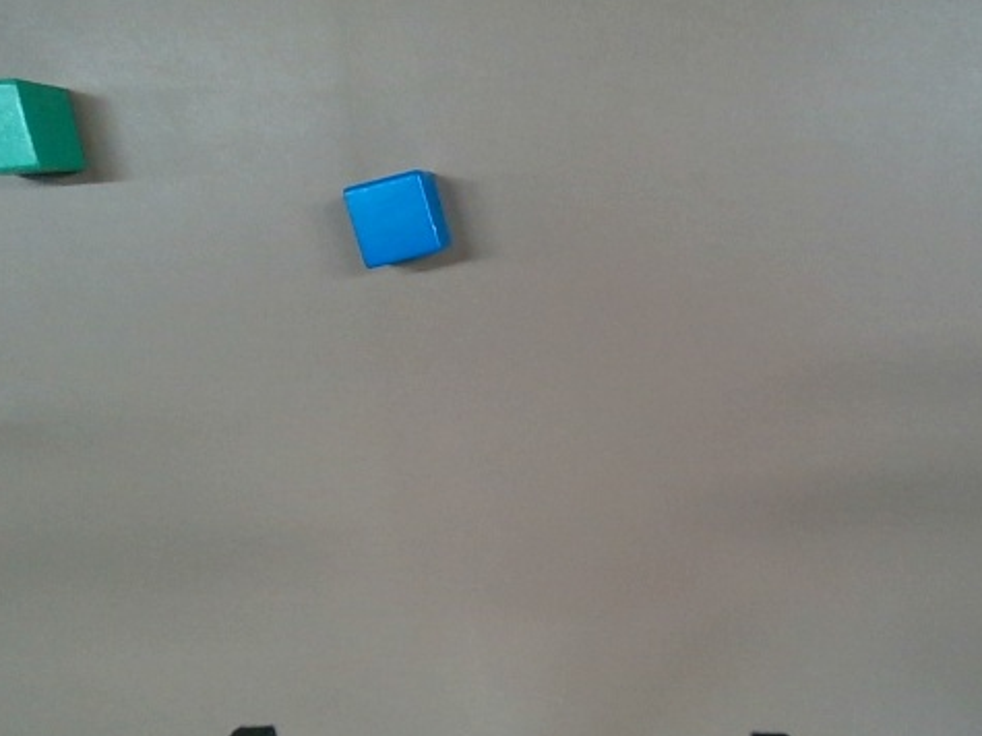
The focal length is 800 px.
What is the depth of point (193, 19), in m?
0.496
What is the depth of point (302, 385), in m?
0.572
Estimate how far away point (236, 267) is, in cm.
54.5
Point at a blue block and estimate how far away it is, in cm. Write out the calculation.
Pixel: (397, 218)
Edges: (355, 229), (440, 206)
Span in the image = sqrt((440 - 355)^2 + (229 - 206)^2) = 88 px
Actual span: about 5.5 cm
Depth = focal length * actual span / span in the image = 800 * 5.5 / 88 = 50.0 cm
